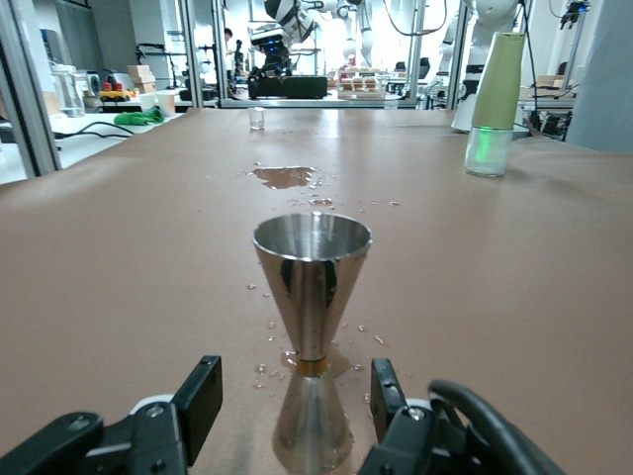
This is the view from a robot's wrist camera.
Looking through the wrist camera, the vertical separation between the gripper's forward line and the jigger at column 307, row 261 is 5.8 cm up.
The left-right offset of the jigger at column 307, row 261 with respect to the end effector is 0.6 cm to the right.
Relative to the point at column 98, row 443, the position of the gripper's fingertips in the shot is higher.
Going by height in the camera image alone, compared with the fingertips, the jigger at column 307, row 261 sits higher.
